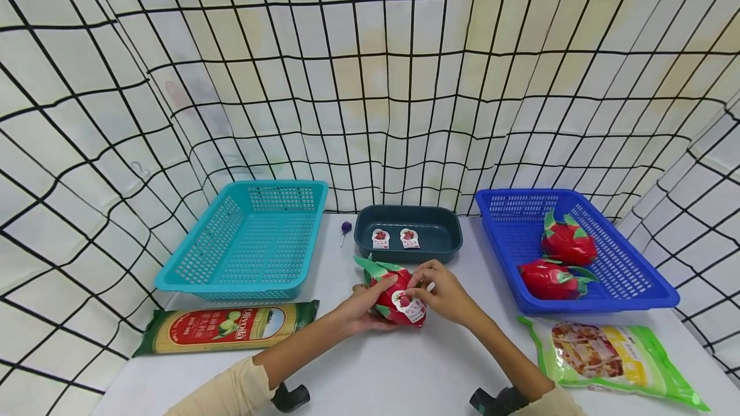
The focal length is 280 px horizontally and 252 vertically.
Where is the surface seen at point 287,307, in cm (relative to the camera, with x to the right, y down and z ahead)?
(-18.1, 21.2, 53.7)

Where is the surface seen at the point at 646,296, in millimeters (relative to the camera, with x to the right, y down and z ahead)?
(473, 178, 506)

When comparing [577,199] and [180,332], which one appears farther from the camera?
[577,199]

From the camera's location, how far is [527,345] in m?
0.507

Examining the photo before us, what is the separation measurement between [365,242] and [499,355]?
37.3cm

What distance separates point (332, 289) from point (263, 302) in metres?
0.136

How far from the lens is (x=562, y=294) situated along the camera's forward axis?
508 mm

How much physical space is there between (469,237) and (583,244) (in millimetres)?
234

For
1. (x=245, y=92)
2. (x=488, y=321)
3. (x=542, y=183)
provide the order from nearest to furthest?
(x=488, y=321)
(x=245, y=92)
(x=542, y=183)

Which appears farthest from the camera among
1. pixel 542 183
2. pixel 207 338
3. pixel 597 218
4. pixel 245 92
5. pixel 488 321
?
pixel 542 183

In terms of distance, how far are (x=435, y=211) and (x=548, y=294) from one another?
32.0cm

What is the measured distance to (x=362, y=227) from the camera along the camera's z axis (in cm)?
69.2

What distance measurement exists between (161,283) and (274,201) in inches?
13.07

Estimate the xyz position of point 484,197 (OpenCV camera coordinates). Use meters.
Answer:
(0.247, -0.028, 0.685)

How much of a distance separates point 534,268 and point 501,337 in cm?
18.9

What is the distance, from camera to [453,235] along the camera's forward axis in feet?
2.215

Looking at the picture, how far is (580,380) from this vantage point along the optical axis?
0.437 m

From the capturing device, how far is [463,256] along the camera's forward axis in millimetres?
662

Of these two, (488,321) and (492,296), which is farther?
(492,296)

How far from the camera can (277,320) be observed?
0.507 meters

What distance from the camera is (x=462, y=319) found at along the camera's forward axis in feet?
1.338

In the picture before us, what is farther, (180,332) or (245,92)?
(245,92)

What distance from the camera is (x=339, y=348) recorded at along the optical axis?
49.1cm
